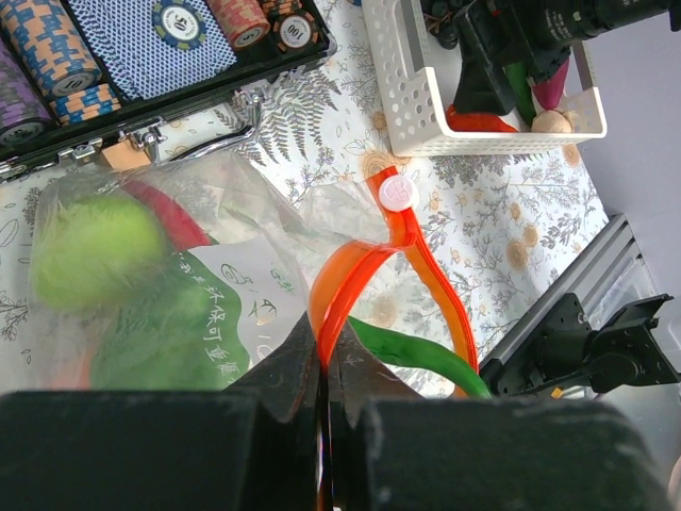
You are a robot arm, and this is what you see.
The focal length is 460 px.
In the real world, how wide is the lime-green ball in inches?
3.0
At what distance from the camera does the basket appear in inches?
16.4
Give the depth of the lime-green ball relative to the camera. (in inches)
10.2
